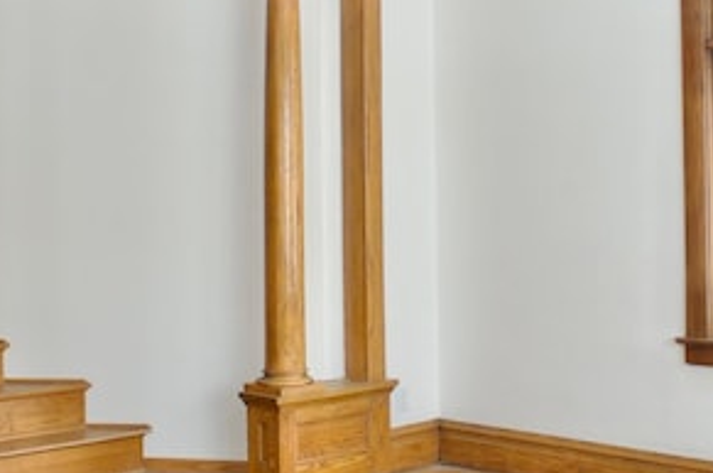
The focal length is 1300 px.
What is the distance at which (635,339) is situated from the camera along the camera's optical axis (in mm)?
5229

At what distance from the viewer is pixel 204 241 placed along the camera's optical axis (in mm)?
6034

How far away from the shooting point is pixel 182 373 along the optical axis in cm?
608

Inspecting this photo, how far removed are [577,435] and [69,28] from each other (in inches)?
118

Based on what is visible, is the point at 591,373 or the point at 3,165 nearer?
the point at 591,373

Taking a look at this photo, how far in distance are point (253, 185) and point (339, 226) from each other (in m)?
0.44

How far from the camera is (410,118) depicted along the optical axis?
593 cm

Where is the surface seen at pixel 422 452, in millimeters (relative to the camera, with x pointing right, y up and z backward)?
(304, -971, -5951)

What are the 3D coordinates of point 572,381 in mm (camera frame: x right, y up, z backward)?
(912, -610, -5486)

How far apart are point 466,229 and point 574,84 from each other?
2.93 feet

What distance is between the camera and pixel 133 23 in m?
6.07

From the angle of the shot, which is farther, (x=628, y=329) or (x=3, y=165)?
(x=3, y=165)

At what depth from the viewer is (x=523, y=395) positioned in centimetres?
569

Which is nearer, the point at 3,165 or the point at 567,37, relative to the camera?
the point at 567,37

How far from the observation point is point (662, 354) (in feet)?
16.9

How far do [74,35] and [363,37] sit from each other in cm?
143

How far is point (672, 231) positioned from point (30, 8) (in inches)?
127

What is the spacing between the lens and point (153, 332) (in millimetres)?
6136

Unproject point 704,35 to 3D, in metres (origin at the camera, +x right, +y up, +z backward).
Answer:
(1.34, 0.77, -4.90)

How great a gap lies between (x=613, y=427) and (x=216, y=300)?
189 centimetres

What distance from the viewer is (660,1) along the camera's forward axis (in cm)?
504
